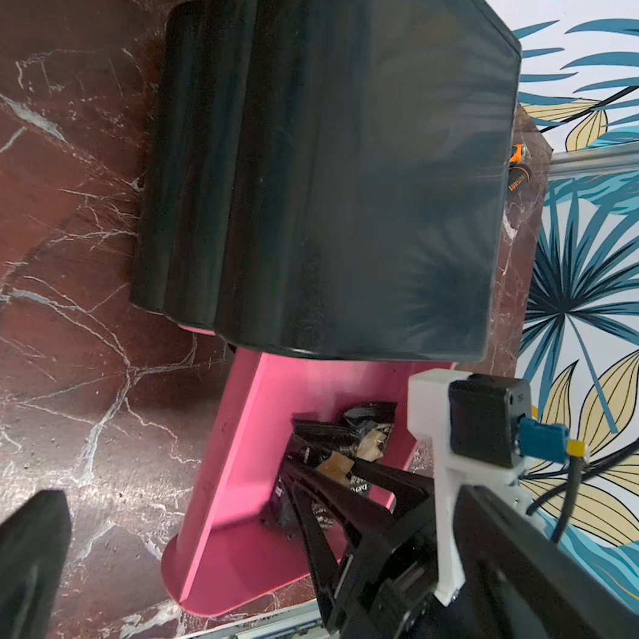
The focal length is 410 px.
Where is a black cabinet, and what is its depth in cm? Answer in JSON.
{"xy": [361, 163], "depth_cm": 17.8}
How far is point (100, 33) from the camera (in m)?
0.282
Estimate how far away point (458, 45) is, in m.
0.215
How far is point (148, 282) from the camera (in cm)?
26.4
